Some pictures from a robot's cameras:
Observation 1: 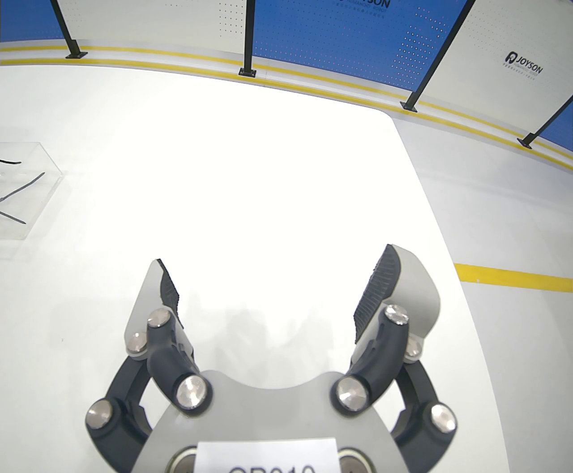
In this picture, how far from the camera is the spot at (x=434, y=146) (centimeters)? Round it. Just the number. 173
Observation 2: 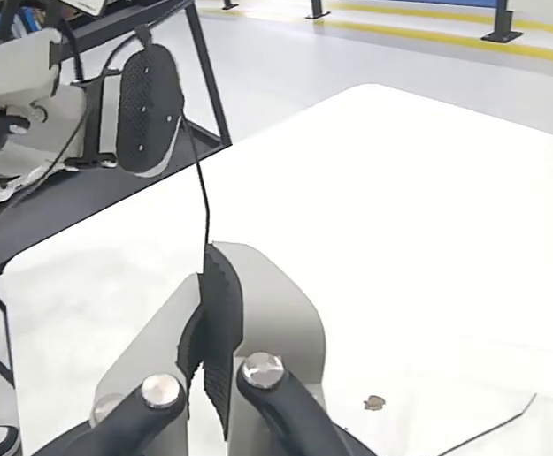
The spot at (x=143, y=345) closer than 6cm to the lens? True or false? false
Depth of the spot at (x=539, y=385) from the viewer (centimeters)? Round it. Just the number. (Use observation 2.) 29
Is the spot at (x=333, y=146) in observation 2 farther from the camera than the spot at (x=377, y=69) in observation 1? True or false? false
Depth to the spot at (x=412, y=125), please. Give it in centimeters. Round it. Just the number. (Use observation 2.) 54
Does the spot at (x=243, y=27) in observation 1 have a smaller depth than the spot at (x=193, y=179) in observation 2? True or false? false
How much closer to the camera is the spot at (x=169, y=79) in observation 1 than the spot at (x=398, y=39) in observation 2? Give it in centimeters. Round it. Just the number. 154
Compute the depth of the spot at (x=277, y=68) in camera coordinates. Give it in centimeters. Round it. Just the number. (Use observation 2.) 192
